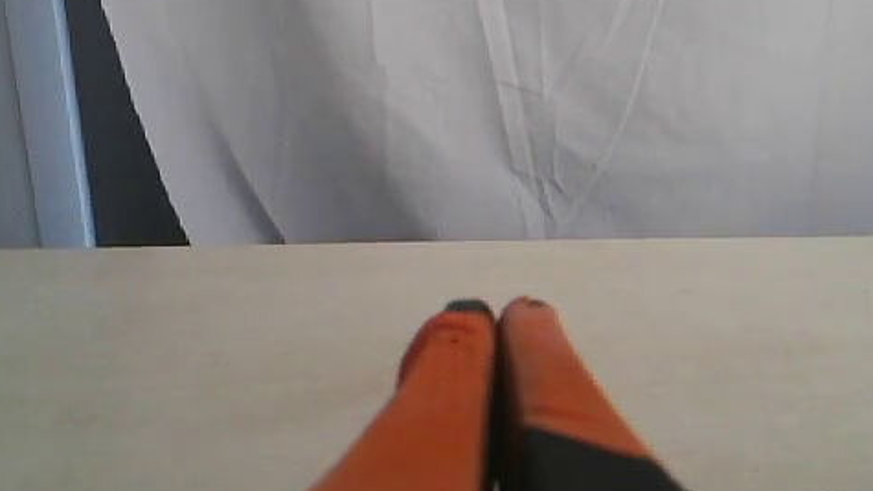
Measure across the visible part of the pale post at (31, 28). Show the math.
Real size ≈ 5.7 cm
Edges: (7, 32), (65, 23)
Size in pixels = √((65 − 7)² + (32 − 23)²) = 59 px
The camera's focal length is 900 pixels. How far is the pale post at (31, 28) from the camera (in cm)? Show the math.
Distance = focal length × real size ÷ size in pixels = 900 × 5.7 ÷ 59 = 86.9 cm
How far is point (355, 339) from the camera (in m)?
0.559
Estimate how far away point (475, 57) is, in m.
0.777
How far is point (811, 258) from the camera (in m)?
0.673
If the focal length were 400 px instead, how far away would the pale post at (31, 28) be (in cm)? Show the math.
Distance = focal length × real size ÷ size in pixels = 400 × 5.7 ÷ 59 = 38.6 cm
